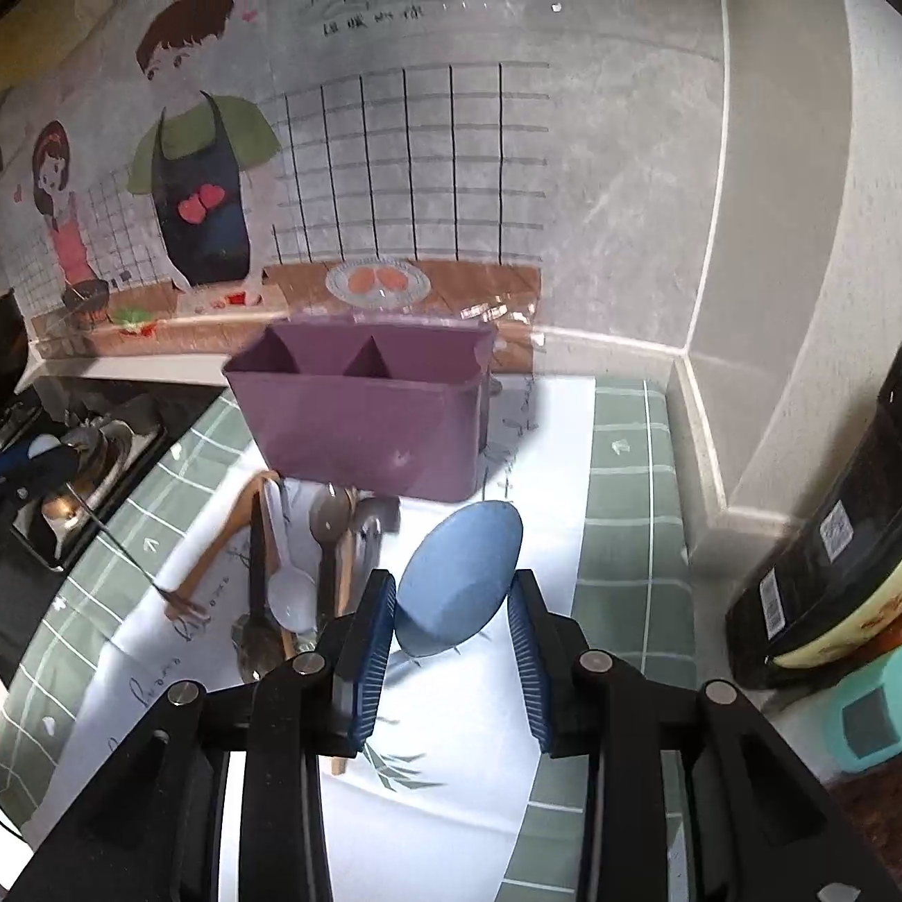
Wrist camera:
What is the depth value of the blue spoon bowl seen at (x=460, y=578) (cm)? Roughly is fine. 11cm
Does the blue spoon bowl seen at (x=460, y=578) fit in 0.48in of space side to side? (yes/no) no
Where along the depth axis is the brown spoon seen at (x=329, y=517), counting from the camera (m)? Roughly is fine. 0.31m
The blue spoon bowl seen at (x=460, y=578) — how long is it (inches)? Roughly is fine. 2in
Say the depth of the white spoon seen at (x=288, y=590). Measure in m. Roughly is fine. 0.27m
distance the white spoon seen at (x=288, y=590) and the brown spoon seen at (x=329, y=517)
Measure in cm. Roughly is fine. 6cm
